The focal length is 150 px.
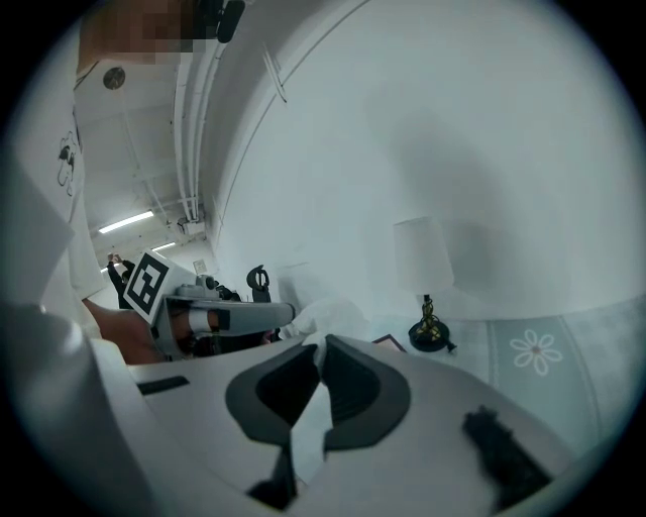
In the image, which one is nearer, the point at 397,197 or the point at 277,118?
the point at 397,197

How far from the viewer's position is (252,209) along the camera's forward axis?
1.273 metres

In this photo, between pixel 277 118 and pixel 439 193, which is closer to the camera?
pixel 439 193

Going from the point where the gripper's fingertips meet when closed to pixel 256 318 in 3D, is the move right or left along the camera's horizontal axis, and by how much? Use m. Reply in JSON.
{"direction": "left", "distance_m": 0.056}

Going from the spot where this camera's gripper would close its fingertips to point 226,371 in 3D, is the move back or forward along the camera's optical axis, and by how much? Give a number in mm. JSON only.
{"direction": "back", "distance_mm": 56}

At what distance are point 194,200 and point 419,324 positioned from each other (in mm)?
3428

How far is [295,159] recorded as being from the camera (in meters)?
0.733

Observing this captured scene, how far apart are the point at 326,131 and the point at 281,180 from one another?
422 millimetres

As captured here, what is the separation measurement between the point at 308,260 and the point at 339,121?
716mm

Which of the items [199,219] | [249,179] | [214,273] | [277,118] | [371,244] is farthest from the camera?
[214,273]

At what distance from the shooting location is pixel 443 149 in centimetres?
31.3

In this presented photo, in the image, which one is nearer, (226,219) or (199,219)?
(226,219)

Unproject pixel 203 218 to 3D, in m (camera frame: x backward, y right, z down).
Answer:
(-3.388, -3.195, -1.045)

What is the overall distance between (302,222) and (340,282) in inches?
15.40

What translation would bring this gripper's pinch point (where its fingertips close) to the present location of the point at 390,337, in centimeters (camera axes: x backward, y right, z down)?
(-26.6, 19.2, 16.8)

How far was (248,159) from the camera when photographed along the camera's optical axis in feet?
3.568

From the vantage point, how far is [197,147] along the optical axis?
1201mm

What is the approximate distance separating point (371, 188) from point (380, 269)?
0.314m

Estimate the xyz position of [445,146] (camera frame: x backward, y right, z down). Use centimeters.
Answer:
(-30.5, 34.9, -31.6)

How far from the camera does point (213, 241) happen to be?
358.0 centimetres

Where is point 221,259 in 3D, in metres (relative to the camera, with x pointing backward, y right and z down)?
(-3.349, -2.501, 0.031)

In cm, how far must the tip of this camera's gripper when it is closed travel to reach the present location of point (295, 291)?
107.6

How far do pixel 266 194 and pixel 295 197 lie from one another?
34.5 centimetres

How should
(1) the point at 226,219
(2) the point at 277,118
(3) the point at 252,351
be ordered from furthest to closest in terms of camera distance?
(1) the point at 226,219 > (2) the point at 277,118 > (3) the point at 252,351

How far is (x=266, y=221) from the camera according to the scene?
1.134 m

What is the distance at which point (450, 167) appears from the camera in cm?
31.7

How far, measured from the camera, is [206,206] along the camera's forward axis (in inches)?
125.26
